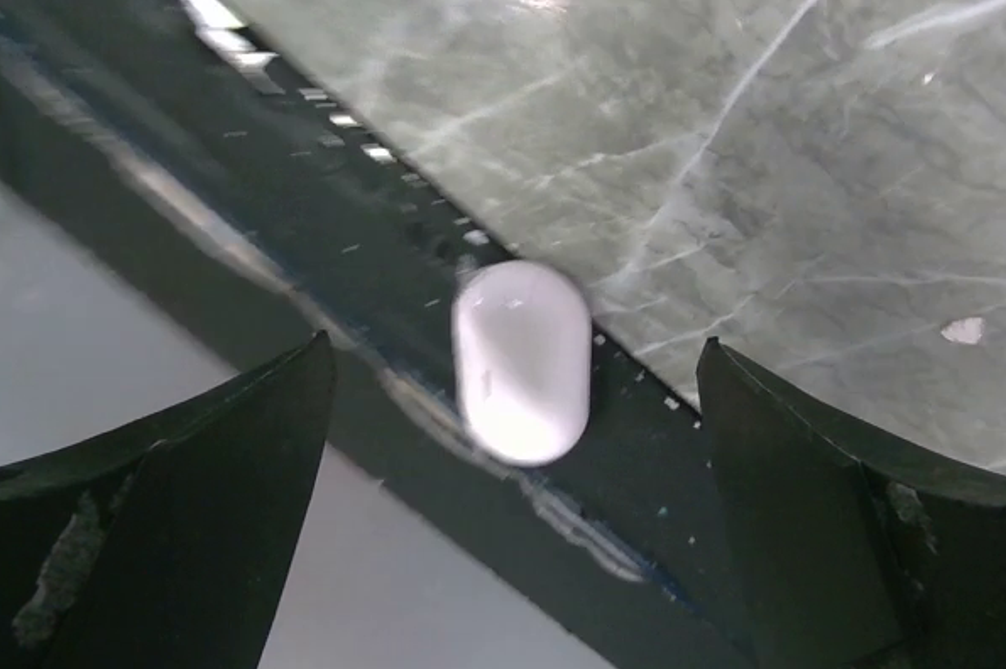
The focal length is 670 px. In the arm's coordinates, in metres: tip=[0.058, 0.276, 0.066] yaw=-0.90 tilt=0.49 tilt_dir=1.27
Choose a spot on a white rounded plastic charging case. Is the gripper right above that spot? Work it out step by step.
White rounded plastic charging case: pixel (519, 318)
Spot straight below the gripper: (576, 254)
Error right in the image ≈ -0.013 m
Error up in the image ≈ -0.014 m
Image right, in the arm's axes = (cos(yaw), sin(yaw)) = (cos(-0.90), sin(-0.90)) = (0.622, -0.783)
Image up, in the arm's axes = (-sin(yaw), cos(yaw)) = (0.783, 0.622)
Move = error right × image right + error up × image up = -0.013 × (0.622, -0.783) + (-0.014) × (0.783, 0.622) = (-0.019, 0.001) m
Target = tip + move = (0.058, 0.276) + (-0.019, 0.001) = (0.039, 0.277) m
Length of the move = √((-0.019)² + 0.001²) = 0.019 m
Lined up (within 0.02 m)? 0.019 < 0.02, so yes
